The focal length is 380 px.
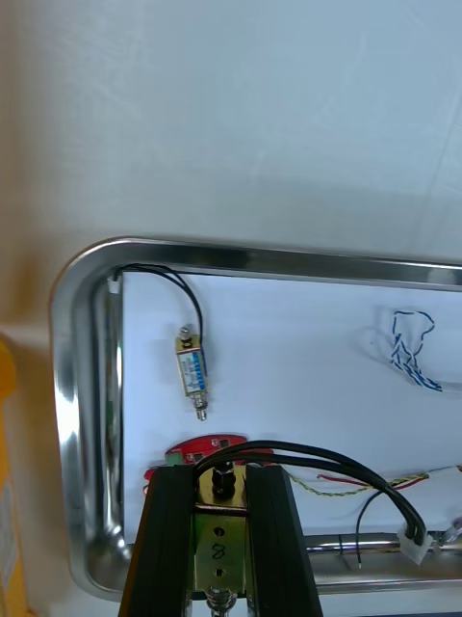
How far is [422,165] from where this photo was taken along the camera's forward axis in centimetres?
19.4

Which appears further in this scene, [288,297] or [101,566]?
[101,566]

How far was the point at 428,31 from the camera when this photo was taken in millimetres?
170

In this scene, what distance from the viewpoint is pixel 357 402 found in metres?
0.247

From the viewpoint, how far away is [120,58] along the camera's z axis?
0.161 metres

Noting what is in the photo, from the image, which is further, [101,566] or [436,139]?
[101,566]

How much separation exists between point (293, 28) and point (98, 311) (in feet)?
0.520

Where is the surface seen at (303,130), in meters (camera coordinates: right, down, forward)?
(0.039, -0.081, 0.181)

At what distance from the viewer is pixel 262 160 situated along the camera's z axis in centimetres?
18.4

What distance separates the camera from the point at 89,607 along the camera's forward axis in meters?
0.300

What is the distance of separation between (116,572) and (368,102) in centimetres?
32.7

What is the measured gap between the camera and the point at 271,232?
198 millimetres

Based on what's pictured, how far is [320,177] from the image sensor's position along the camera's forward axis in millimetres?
190

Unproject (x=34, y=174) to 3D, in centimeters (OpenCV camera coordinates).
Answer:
(-8.8, -5.8, 17.5)

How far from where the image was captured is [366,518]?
294 mm

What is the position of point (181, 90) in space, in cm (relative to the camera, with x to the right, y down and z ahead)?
(-1.8, -9.3, 16.8)

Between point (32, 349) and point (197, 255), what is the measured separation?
114mm

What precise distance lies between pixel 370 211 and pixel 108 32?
14.9cm

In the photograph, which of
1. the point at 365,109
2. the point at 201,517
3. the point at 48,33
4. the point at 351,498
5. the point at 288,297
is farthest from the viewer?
the point at 351,498

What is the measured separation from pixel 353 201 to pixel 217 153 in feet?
0.248

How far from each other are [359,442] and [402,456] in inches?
1.56

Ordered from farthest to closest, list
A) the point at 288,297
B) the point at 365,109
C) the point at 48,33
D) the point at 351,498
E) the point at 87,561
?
the point at 351,498 > the point at 87,561 > the point at 288,297 > the point at 365,109 > the point at 48,33

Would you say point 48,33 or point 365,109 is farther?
point 365,109
